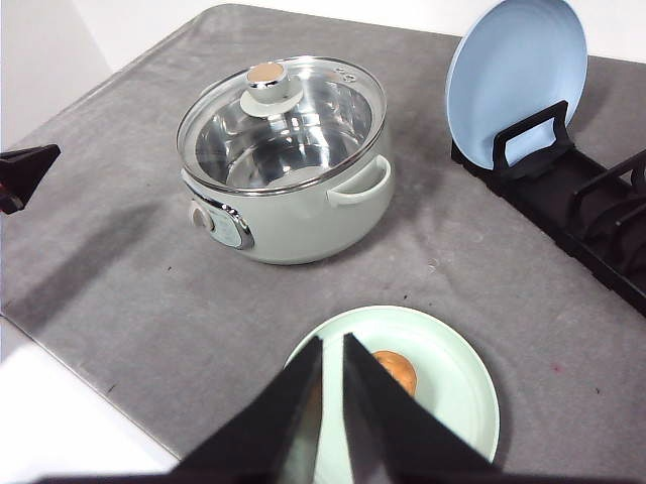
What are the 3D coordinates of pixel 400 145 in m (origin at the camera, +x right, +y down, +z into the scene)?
(0.098, -0.137, 0.658)

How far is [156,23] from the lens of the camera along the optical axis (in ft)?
4.150

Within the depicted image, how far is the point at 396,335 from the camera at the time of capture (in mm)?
462

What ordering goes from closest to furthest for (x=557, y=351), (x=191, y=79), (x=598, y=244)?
(x=557, y=351)
(x=598, y=244)
(x=191, y=79)

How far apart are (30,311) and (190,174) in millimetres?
287

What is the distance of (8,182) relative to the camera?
0.456 meters

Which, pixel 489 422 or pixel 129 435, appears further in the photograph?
pixel 129 435

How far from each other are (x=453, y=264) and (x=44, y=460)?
0.466m

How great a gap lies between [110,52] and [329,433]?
5.050 feet

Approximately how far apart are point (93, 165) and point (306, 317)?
47.7 centimetres

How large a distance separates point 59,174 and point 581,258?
0.761 metres

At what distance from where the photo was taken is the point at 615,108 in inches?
25.00

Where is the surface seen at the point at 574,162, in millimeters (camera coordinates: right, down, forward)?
(301, -97, 570)

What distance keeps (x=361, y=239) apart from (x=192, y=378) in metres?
0.248

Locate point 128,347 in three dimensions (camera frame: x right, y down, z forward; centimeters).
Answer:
(-22.8, 12.0, 51.6)

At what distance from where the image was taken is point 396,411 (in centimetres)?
8.4

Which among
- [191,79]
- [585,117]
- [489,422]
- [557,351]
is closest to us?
[489,422]

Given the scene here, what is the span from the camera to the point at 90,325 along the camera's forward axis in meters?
0.543

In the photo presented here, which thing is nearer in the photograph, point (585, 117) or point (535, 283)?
point (535, 283)

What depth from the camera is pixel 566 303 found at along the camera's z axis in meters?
0.468

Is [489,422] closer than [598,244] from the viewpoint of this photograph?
Yes

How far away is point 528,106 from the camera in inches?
22.35

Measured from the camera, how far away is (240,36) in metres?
0.948
